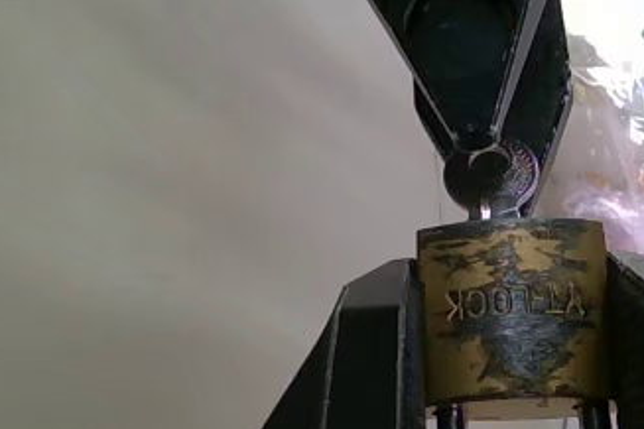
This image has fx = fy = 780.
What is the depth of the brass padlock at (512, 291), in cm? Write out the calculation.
Real span ≈ 2.4 cm
Endpoints: (511, 219), (514, 418)
Span in pixels = √((514 - 511)² + (418 - 219)²) = 199 px
Distance = focal length × real span / span in pixels = 780 × 2.4 / 199 = 9.4 cm
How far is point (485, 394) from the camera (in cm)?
9.0
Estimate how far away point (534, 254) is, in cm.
9.4
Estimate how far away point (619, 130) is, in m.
0.541
